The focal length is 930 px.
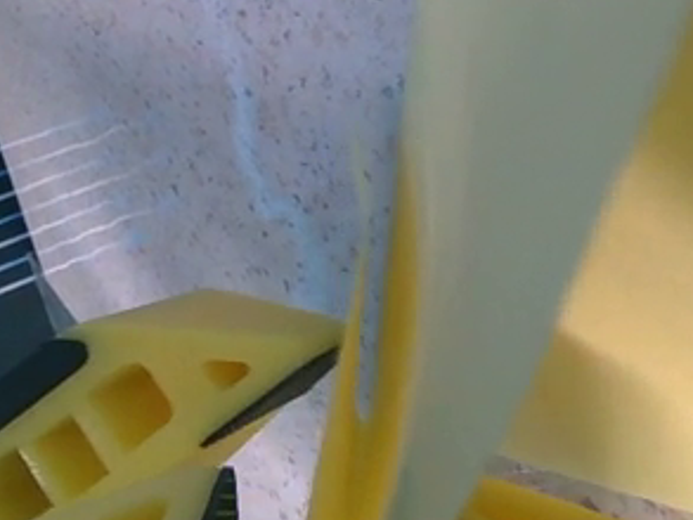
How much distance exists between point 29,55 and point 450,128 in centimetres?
33.1

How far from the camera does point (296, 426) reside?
280 mm

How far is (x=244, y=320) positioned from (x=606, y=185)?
58 millimetres

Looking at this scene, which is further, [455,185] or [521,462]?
[521,462]

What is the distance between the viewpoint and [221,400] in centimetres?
13.4

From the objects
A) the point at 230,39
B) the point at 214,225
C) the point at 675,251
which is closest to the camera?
the point at 675,251

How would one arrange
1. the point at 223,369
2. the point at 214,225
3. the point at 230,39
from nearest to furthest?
the point at 223,369 < the point at 230,39 < the point at 214,225

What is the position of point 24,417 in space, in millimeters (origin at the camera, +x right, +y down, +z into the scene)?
(-48, 23, 140)

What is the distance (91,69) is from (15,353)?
44.1 cm

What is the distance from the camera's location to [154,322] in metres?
0.14

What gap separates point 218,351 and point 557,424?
57mm

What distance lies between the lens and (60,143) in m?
0.43

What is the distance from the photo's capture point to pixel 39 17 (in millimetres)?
372

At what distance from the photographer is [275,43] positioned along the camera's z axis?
0.615ft

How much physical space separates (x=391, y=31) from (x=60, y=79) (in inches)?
10.52

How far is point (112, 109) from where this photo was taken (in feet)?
1.06

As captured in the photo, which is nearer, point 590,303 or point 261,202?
point 590,303

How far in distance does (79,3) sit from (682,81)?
9.87 inches

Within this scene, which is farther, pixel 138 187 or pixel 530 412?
pixel 138 187

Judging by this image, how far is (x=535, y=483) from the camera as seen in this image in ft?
0.56

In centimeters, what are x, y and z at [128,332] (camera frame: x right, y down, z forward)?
(-3.3, 1.1, 13.9)

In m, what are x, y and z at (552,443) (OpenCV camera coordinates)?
(0.034, 0.030, 0.158)

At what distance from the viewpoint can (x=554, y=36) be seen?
0.368 ft
